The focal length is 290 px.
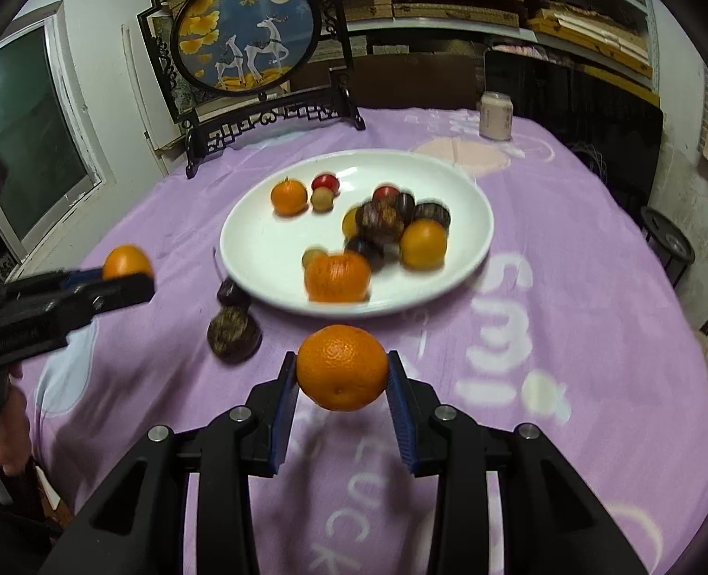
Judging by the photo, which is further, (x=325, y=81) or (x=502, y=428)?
(x=325, y=81)

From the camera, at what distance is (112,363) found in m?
0.194

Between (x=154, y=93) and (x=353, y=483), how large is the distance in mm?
1733

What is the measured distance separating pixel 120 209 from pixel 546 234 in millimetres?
1567

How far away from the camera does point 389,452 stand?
14.3 centimetres

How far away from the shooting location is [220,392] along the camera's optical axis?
0.178 metres

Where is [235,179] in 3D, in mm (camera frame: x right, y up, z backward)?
(-196, 180, -424)

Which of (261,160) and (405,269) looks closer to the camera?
(405,269)

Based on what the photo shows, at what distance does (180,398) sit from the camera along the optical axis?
0.174 meters

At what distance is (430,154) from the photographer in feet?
1.302

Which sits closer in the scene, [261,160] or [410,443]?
[410,443]

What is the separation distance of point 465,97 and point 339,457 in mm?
1282

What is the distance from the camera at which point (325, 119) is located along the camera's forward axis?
569mm

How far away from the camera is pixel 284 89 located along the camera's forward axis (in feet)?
3.412

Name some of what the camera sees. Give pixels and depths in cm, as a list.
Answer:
- mandarin (342, 367): 10.3 cm
- lilac tablecloth (557, 356): 16.0 cm

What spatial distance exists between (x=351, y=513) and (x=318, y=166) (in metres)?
0.356

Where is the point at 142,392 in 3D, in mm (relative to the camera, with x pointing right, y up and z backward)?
(-174, -87, -176)

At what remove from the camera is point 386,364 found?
11.3 cm
